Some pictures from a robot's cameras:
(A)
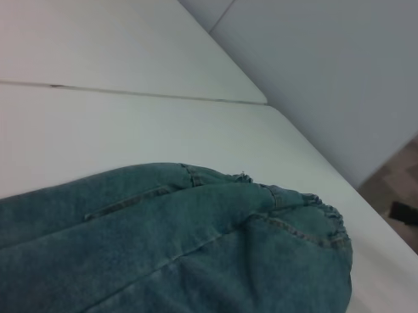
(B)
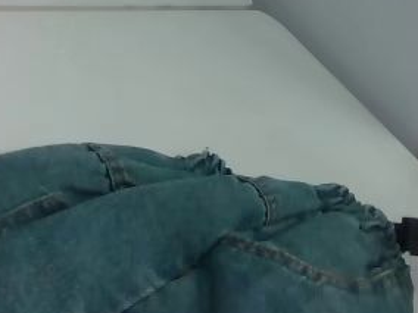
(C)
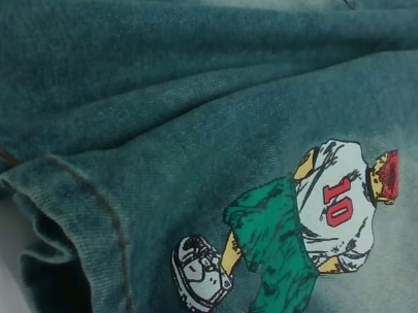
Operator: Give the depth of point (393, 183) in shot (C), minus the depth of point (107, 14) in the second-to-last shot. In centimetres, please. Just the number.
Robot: -29.1
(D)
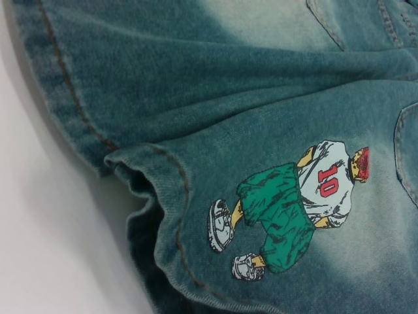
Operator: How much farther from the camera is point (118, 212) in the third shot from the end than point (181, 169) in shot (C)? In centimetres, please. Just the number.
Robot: 19.0
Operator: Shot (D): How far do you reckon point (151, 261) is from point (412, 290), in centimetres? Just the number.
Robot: 19.4
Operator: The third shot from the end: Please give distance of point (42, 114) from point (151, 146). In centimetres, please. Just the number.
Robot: 7.3
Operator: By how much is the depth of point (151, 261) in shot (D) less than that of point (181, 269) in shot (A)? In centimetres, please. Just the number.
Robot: 19.3
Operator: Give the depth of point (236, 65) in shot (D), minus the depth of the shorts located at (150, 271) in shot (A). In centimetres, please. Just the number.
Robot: -11.2
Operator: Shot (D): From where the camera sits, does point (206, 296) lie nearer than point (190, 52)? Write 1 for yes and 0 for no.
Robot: 1
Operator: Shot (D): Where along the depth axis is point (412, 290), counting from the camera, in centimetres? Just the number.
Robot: 27.3
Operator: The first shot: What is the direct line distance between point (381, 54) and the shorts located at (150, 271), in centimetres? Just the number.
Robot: 59.7
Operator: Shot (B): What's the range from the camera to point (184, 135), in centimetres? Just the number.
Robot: 54.5
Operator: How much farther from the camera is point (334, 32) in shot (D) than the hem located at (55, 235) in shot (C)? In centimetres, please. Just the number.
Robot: 17.6
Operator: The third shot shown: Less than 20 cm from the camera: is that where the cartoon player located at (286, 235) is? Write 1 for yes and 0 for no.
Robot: 0
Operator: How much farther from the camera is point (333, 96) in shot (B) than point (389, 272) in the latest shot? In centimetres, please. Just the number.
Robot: 49.6
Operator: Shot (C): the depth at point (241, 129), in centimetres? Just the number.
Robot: 23.9
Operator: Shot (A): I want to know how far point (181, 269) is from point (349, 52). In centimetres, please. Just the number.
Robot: 57.2
